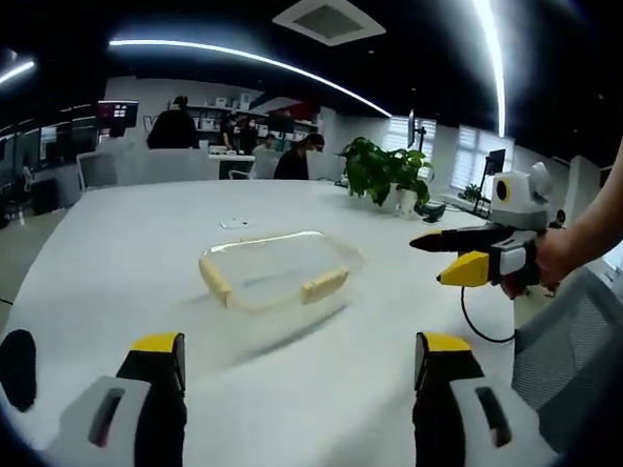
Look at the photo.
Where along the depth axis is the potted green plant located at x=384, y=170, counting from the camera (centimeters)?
75.1
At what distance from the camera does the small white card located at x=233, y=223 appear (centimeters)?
49.4
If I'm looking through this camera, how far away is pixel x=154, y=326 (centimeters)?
17.8
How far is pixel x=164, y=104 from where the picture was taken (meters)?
3.612
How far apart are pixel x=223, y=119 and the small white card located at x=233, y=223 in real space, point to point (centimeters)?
550.2
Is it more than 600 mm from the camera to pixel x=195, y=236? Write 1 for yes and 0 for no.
0
